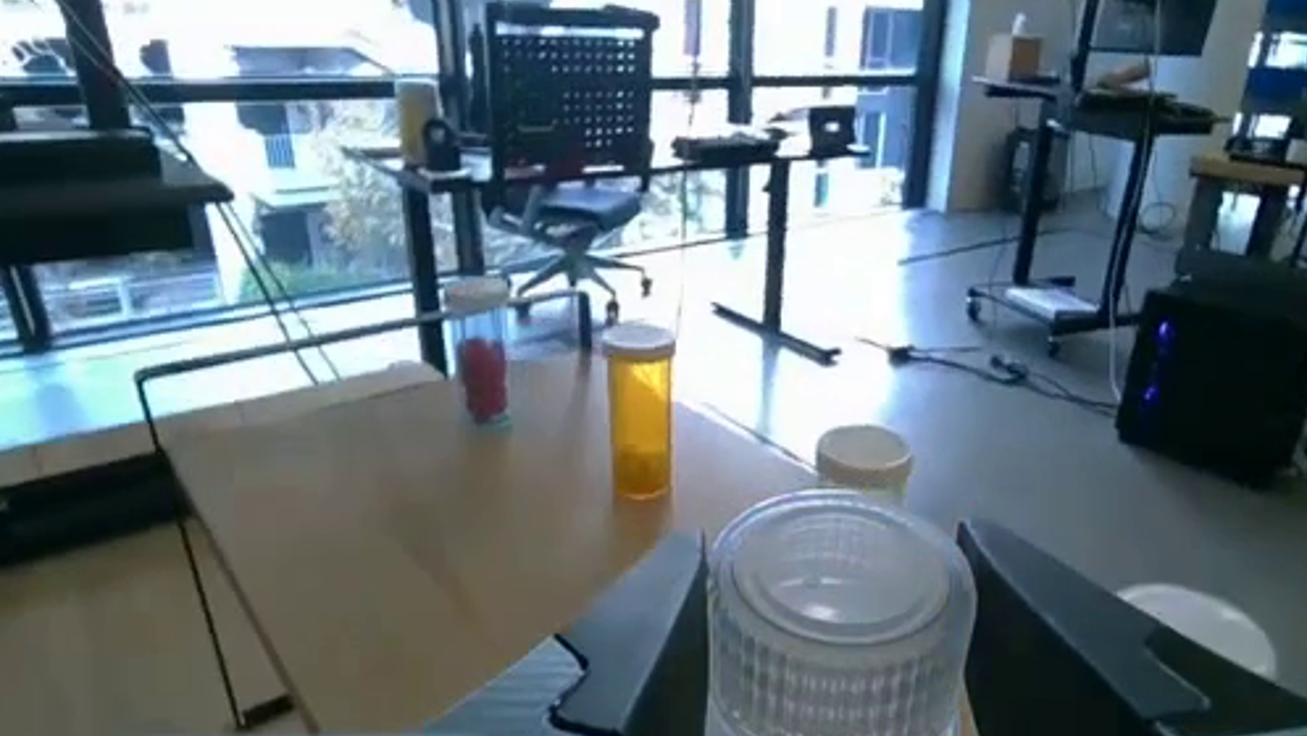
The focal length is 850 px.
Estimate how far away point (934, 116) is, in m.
5.05
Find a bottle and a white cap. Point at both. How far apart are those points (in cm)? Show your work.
Bottle: pixel (479, 295), depth ≈ 34.9 cm
White cap: pixel (637, 343), depth ≈ 29.8 cm
Gap in the image plane ≈ 7.6 cm
Depth gap = 34.9 - 29.8 = 5.1 cm
Total distance = sqrt(gap in the image plane^2 + depth gap^2) = sqrt(7.6^2 + 5.1^2) = 9.2 cm
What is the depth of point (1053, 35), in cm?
344.6
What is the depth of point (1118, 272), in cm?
328.5
